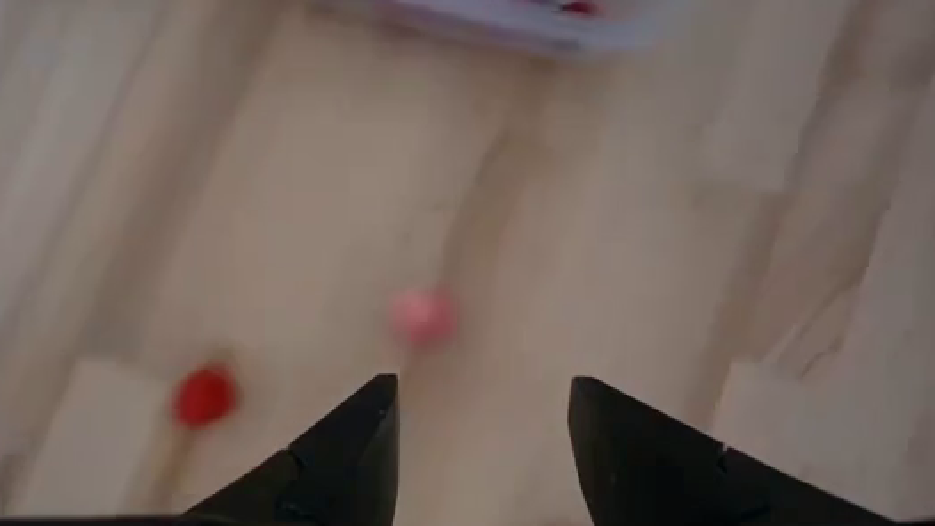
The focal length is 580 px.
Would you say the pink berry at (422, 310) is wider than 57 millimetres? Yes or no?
no
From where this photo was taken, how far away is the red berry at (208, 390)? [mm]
roughly 240 millimetres
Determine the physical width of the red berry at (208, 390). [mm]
roughly 28 millimetres
